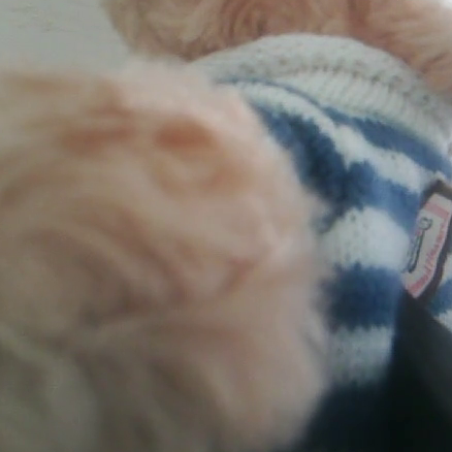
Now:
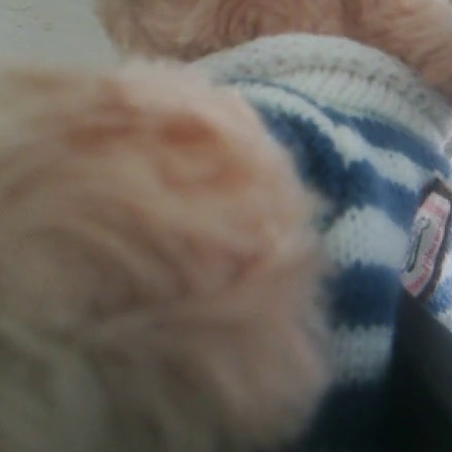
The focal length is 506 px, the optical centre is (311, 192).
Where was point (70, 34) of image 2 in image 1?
[70, 34]
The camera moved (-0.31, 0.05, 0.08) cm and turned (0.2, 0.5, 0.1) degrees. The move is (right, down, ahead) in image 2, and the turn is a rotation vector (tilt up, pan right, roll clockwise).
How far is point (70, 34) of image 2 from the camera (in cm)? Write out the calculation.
Match in image 1: (70, 34)
Lens distortion: small
With the camera's turn undone = (70, 34) rotated by (-0.2, -0.5, -0.1) degrees = (65, 36)
Parallax in x = 65 - 70 = -5 px, too small to triangulate
Depth ≈ 24.8 cm
